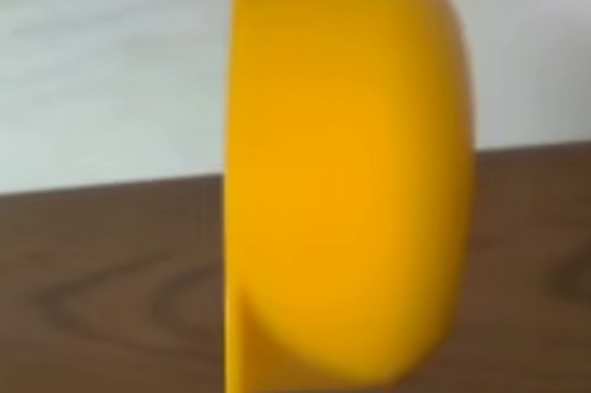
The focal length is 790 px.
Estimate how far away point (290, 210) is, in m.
0.095
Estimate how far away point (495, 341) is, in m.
0.395
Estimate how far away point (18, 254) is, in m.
0.601
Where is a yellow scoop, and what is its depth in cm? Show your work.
Pixel: (350, 172)
Edges: (225, 253), (461, 253)
Size in the image = 461 - 225 = 236 px
Physical size ≈ 3.1 cm
Distance = focal length · physical size / size in the image = 790 · 3.1 / 236 = 10.4 cm
